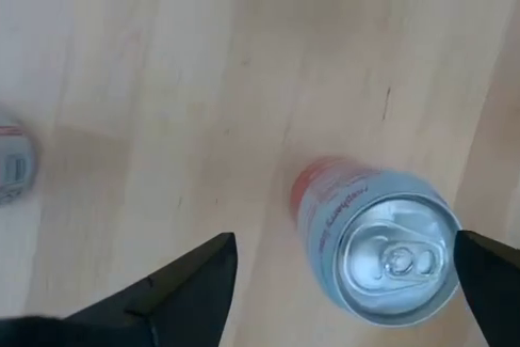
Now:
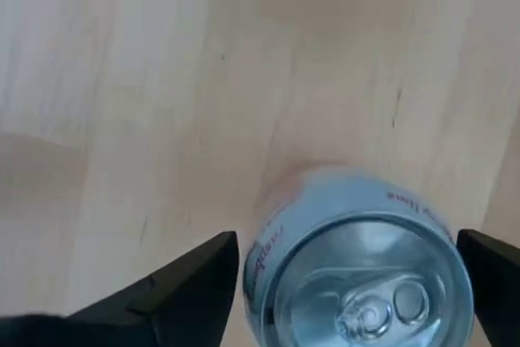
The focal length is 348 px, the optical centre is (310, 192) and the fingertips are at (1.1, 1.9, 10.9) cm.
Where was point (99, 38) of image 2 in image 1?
[141, 43]
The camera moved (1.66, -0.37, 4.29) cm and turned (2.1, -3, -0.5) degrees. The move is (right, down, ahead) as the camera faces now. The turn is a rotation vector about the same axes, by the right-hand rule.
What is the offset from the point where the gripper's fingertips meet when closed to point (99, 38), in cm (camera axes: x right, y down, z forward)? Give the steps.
Match in image 1: (141, 43)
Lens distortion: small
With the camera's turn undone = (141, 43) rotated by (-2.1, 3, 0.5) degrees = (166, 60)
Disparity in x = 166 - 99 = 67 px
Pixels from centre = 166 - 310 = -144 px
Depth = (focal length * move right - pixels from centre * move ahead) / disparity = (348 * 1.66 - (-144) * 4.29) / 67 = (577.68 - (-617.76)) / 67 = 1195.44 / 67 = 17.8 cm
Right of the camera ~ -10.9 cm
Down from the camera ~ -8.0 cm
Offset = (right, down, depth) - fingertips = (-10.9, -8.0, 17.8) - (1.1, 1.9, 10.9) = (-12.0, -9.9, 6.9) cm
Between the fingers? no
